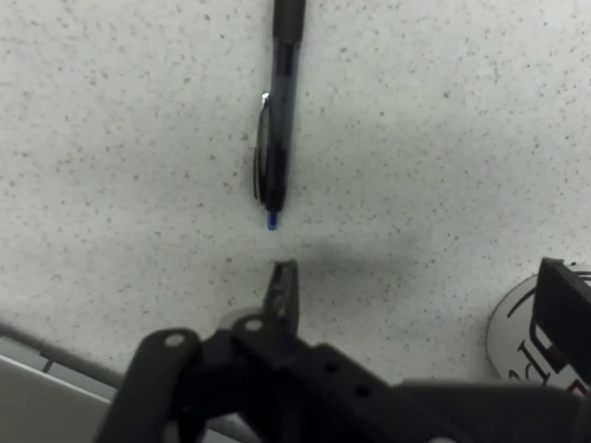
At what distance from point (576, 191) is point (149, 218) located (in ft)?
0.669

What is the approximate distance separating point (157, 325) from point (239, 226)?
69mm

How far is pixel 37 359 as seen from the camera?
0.733 feet

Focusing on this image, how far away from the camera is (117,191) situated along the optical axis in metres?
0.205

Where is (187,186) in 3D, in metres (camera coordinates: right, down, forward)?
(-0.048, -0.016, 0.205)

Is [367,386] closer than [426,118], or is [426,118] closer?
[367,386]

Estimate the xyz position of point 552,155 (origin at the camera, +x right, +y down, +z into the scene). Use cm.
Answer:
(12.1, -3.1, 20.4)

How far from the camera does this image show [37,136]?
0.194 meters

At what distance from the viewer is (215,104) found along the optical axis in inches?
7.52

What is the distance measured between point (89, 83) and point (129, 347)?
0.131 m

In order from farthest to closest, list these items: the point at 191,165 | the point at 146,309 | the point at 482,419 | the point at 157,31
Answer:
1. the point at 146,309
2. the point at 191,165
3. the point at 157,31
4. the point at 482,419

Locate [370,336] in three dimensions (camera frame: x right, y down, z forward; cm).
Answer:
(4.1, 6.3, 24.4)

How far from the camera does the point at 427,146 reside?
201 mm

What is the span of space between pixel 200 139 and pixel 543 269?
0.472 ft

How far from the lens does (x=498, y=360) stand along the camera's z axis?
0.762 feet

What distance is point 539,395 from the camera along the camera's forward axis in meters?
0.089

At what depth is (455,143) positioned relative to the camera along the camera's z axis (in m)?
0.201

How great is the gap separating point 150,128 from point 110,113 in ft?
0.053

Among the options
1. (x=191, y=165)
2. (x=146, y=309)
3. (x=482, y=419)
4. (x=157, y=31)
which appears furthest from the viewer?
(x=146, y=309)

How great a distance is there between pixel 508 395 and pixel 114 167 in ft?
0.572

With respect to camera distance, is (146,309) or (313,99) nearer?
(313,99)

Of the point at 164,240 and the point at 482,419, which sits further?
the point at 164,240

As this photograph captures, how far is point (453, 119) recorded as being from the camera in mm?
196
